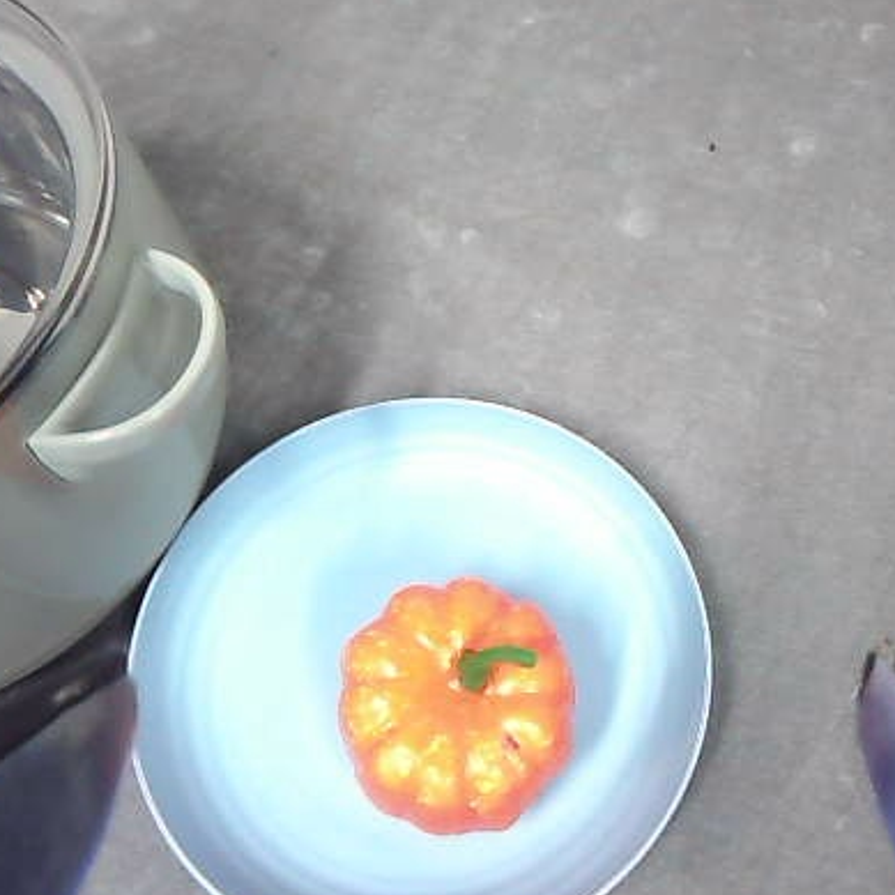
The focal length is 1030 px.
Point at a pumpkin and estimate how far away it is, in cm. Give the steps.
Location: (456, 702)
Opposite edges: (456, 578), (456, 831)
Size in pixels = 831 - 578 = 253 px
Physical size: about 7.7 cm
Depth = focal length * physical size / size in pixels = 1030 * 7.7 / 253 = 31.3 cm
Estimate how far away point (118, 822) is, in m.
0.086
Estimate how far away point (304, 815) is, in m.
0.354
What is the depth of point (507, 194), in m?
0.475
